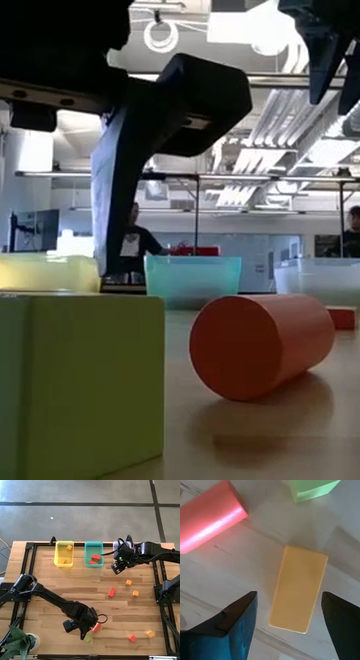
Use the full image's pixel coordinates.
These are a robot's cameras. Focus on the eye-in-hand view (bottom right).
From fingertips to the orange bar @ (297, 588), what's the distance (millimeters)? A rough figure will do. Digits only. 10
